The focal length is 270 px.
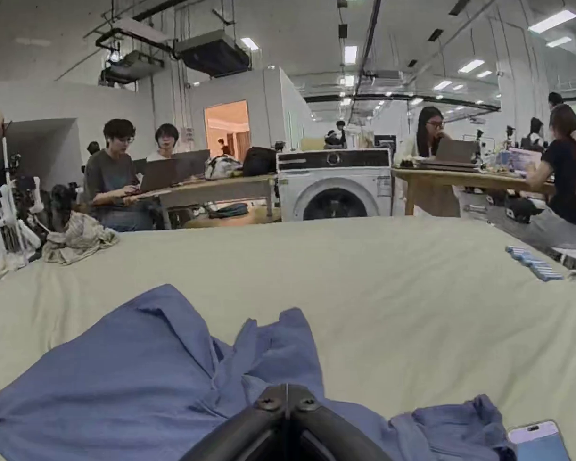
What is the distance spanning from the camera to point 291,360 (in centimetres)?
28.0

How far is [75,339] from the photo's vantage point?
339mm

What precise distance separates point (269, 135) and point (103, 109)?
376.4 centimetres

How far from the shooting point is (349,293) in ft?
1.490

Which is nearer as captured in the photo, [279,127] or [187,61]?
[187,61]

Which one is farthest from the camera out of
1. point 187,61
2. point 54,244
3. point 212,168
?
point 187,61

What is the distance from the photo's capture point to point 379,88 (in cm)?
737.5

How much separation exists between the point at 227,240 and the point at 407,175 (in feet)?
3.108

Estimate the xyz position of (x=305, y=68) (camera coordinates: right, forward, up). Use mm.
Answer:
(537, 7296, 4954)

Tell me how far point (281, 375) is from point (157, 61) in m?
6.827

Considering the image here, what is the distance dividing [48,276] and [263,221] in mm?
1246

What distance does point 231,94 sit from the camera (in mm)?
5940

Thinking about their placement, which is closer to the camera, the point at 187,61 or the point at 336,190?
the point at 336,190

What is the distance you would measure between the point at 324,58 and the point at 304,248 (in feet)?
27.222

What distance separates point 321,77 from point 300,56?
2.937 feet

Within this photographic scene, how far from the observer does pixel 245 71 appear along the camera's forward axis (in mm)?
5769

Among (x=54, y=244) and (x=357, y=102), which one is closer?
(x=54, y=244)

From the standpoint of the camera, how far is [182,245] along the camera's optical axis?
0.868 meters

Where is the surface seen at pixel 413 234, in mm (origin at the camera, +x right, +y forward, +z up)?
(391, 783, -2)

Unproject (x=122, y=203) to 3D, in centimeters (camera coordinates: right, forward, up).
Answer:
(-111.6, 159.9, 21.7)

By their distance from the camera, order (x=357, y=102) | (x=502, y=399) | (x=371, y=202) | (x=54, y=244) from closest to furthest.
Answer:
(x=502, y=399), (x=54, y=244), (x=371, y=202), (x=357, y=102)

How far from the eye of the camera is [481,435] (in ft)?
0.481

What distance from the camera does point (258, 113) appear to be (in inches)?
237.10
